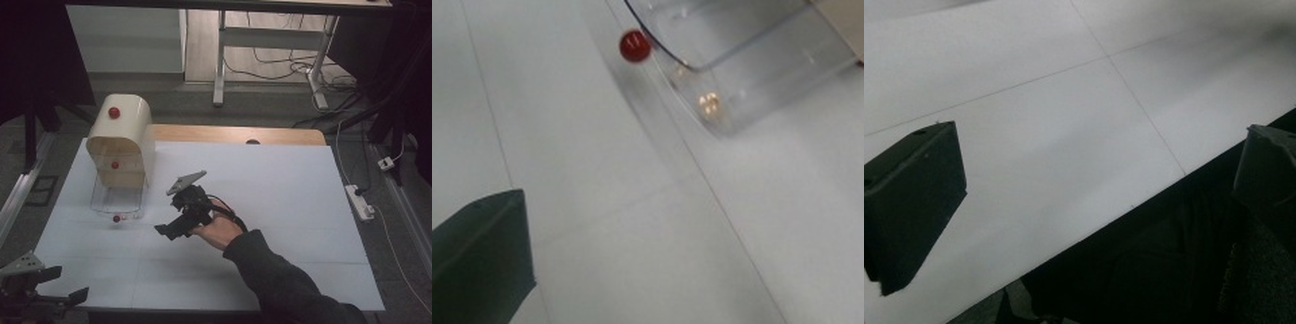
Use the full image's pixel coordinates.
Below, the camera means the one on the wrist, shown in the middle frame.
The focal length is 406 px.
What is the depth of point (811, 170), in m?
0.201
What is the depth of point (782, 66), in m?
0.192
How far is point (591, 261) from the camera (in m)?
0.189
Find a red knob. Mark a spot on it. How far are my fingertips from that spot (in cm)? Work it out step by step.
Where the fingertips would meet: at (712, 205), depth ≈ 11.2 cm
Red knob: at (633, 45), depth ≈ 20.8 cm
Forward = object depth - fingertip depth = 20.8 - 11.2 = 9.6 cm
Right of the fingertips ≈ -3.3 cm
Down from the fingertips ≈ -7.7 cm
Distance = √(forward² + right² + down²) = √(9.6² + (-3.3)² + (-7.7)²) = 12.7 cm
